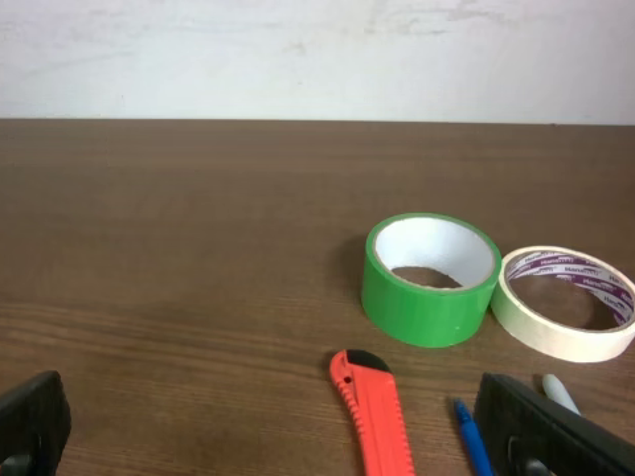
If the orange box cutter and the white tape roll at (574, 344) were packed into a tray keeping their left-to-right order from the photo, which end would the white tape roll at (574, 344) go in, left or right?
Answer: Right
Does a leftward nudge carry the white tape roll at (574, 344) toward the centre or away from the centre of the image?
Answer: Toward the centre
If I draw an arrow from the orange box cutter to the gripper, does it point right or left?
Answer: Left
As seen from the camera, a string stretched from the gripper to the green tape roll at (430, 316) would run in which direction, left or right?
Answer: Right
